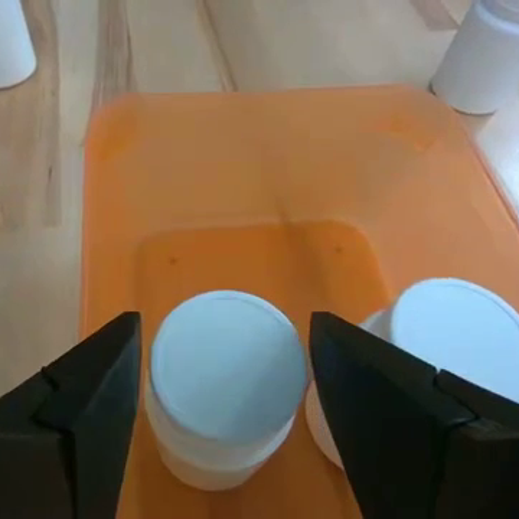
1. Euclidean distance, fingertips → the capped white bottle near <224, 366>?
1.0 cm
